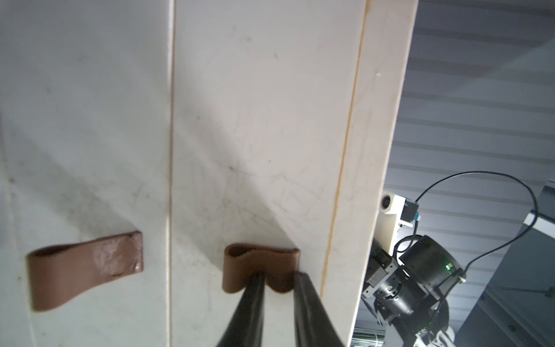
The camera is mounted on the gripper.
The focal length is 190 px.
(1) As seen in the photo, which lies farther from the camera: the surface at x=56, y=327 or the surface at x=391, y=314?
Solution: the surface at x=391, y=314
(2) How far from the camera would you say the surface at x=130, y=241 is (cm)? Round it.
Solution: 9 centimeters
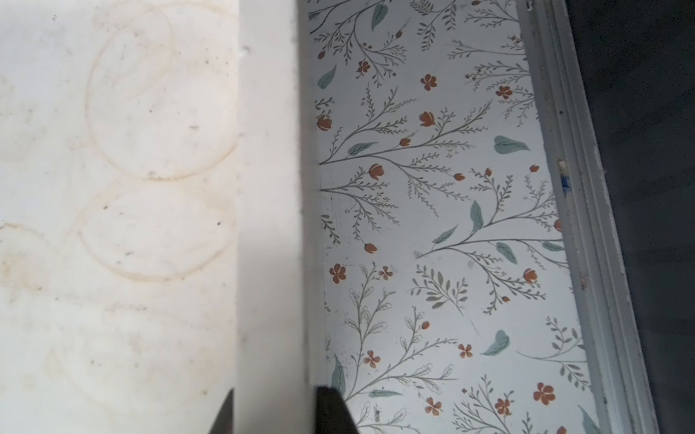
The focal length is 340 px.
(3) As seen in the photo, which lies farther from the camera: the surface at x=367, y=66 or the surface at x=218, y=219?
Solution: the surface at x=367, y=66
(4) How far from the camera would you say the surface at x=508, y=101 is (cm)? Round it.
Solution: 38 centimeters
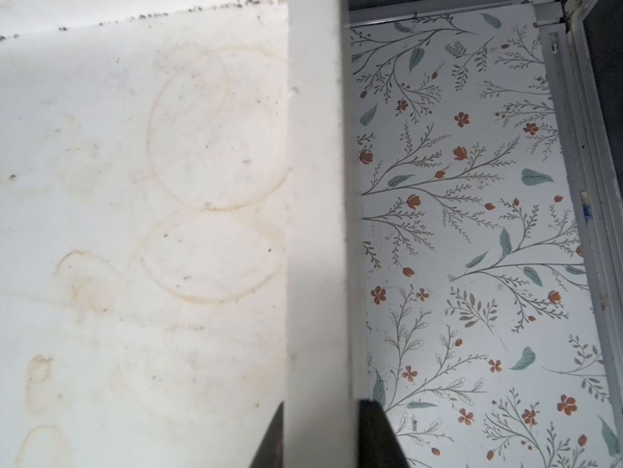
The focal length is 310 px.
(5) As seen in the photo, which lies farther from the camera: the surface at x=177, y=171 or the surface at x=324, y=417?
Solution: the surface at x=177, y=171
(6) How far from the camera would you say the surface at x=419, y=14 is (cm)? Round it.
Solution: 39 centimeters
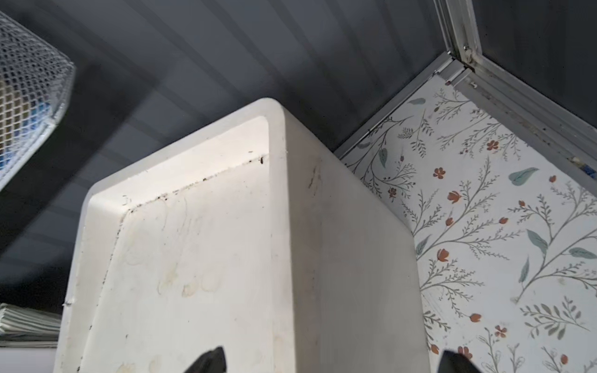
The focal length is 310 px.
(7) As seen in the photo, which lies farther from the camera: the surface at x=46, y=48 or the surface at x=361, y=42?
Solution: the surface at x=361, y=42
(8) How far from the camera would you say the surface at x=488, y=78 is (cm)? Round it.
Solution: 46 centimeters
